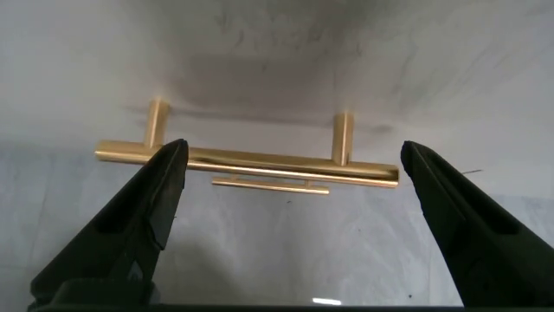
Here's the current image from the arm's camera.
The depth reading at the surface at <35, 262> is 22.2 inches.
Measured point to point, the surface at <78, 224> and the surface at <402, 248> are 25.3 inches apart.
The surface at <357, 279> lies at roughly 20.7 inches from the camera.
